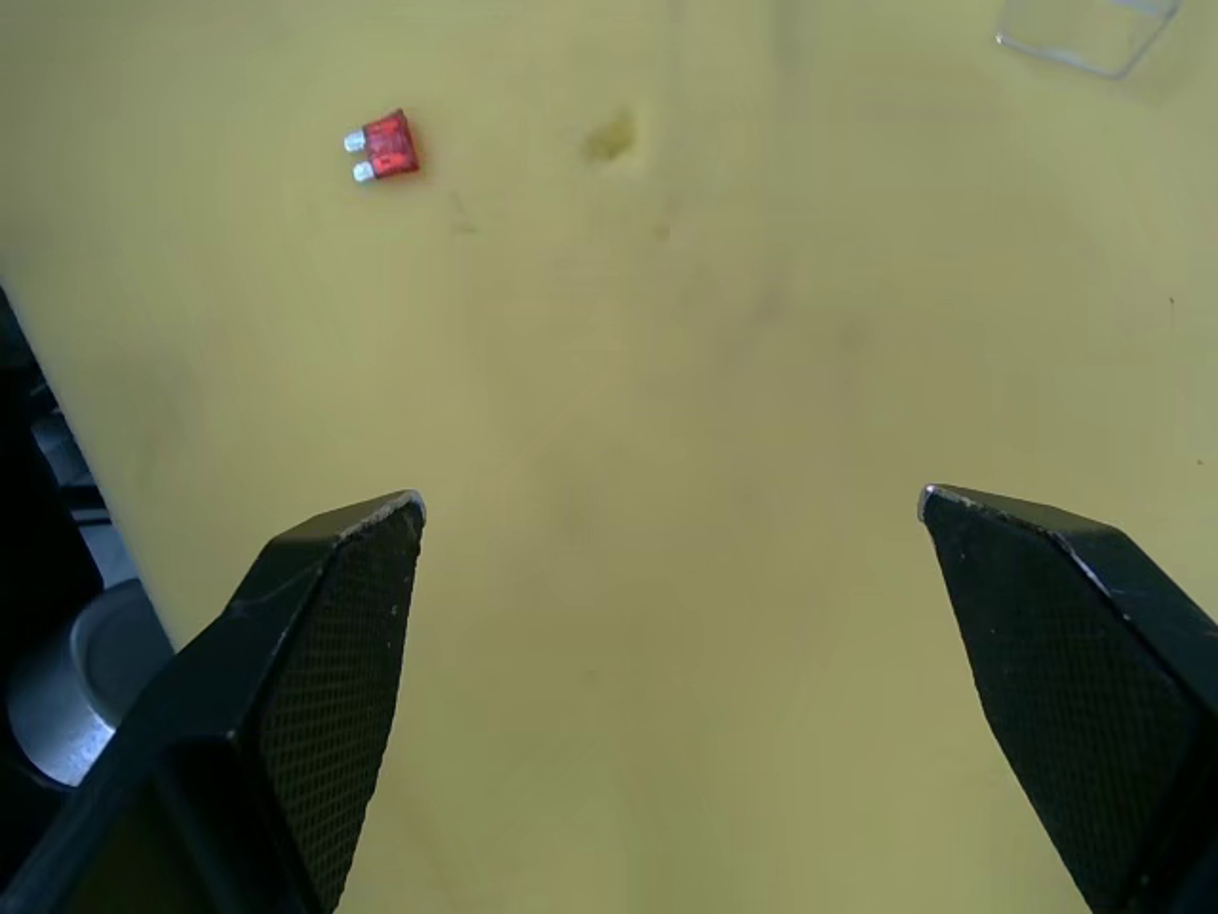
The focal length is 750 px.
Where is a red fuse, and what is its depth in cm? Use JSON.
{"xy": [385, 145], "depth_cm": 20.1}
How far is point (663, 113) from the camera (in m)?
0.20
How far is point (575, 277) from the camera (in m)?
0.20
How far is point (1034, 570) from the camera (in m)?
0.08
